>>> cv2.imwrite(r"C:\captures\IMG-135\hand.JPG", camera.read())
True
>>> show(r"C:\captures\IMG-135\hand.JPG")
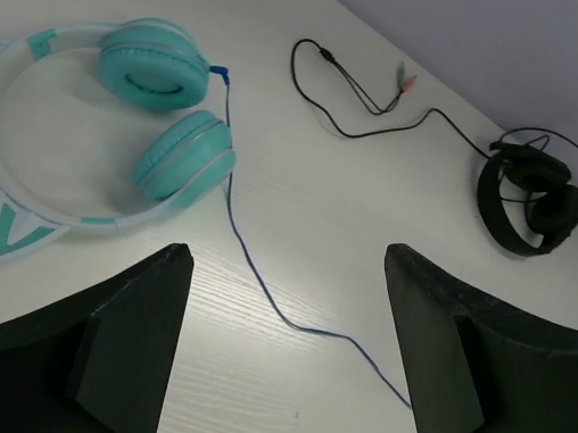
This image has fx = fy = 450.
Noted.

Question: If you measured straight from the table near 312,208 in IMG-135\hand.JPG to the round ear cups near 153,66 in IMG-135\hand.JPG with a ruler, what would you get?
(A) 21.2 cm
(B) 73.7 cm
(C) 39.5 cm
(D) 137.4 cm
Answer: (A)

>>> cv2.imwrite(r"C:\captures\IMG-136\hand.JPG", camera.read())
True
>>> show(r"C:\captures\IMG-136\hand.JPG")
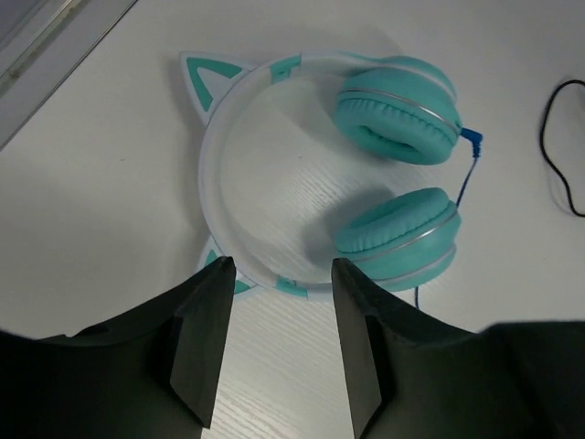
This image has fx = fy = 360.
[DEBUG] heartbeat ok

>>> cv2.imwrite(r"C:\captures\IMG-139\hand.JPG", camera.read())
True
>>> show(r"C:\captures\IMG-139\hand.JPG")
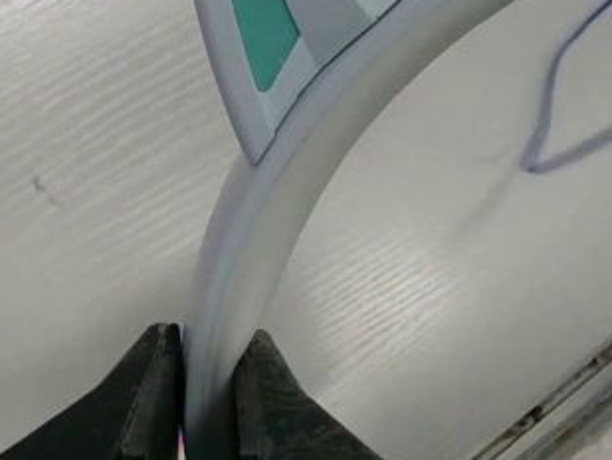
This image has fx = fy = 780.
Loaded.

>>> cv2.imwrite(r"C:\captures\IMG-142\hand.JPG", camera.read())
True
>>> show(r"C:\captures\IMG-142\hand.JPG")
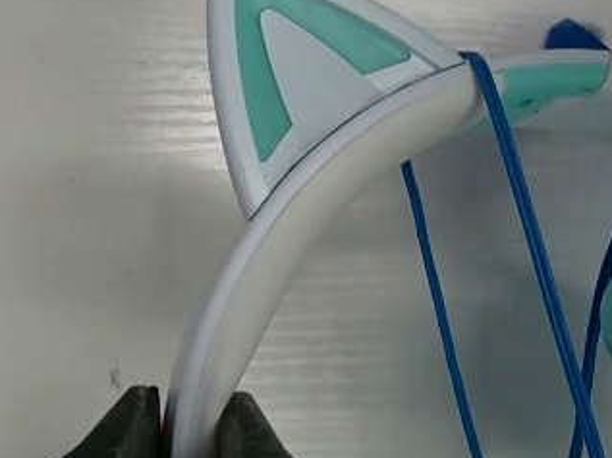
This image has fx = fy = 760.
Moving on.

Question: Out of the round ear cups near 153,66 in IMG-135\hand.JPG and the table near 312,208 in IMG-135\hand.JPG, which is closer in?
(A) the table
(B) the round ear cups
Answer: (B)

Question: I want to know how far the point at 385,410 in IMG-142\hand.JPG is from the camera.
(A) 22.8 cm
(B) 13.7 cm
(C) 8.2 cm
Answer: (A)

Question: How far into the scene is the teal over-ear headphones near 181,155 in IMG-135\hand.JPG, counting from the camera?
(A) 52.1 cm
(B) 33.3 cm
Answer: (B)

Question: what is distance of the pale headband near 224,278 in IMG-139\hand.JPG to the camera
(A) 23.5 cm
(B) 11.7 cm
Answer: (B)

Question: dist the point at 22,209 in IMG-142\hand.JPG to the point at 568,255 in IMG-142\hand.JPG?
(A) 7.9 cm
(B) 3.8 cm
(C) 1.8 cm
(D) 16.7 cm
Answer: (D)

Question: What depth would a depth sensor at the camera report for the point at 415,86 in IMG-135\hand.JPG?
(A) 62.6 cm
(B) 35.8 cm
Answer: (A)

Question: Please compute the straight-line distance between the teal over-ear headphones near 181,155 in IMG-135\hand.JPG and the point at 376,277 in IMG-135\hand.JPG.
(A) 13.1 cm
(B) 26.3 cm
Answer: (B)

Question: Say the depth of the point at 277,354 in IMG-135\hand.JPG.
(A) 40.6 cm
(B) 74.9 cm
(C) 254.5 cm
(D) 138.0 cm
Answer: (A)

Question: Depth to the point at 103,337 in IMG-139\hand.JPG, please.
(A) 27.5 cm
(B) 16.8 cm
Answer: (A)

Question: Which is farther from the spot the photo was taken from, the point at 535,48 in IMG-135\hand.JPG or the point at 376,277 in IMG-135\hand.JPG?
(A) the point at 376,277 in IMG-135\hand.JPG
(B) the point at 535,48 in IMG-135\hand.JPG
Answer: (B)

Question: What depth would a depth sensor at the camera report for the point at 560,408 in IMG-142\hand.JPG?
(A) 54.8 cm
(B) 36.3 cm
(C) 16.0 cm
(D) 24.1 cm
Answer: (D)

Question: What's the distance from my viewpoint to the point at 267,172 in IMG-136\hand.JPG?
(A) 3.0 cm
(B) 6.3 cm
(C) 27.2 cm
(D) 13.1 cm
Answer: (C)

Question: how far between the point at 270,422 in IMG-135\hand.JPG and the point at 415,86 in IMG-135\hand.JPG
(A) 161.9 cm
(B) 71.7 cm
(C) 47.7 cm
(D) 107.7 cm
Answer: (C)

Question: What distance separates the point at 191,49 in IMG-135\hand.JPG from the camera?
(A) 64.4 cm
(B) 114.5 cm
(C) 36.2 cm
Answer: (C)

